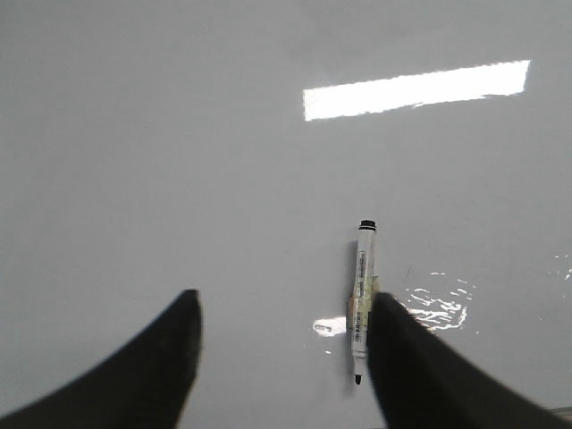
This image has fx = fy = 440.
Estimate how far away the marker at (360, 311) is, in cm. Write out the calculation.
Actual size ≈ 13.4 cm
Opposite edges: (354, 378), (369, 221)
Size in pixels = √((369 − 354)² + (378 − 221)²) = 158 px
Depth = focal length × actual size / size in pixels = 440 × 13.4 / 158 = 37.3 cm
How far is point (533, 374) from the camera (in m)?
0.386
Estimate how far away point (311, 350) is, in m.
0.389
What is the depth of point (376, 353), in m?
0.108
